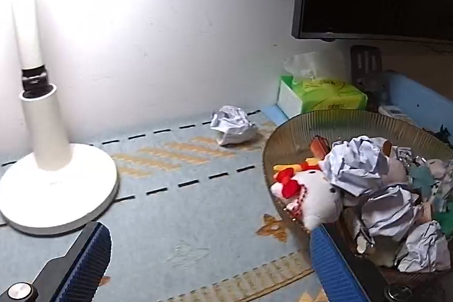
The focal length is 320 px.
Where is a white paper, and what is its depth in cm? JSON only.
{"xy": [230, 121], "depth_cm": 44.4}
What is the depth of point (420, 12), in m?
0.463
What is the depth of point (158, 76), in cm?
46.0
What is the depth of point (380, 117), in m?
0.401
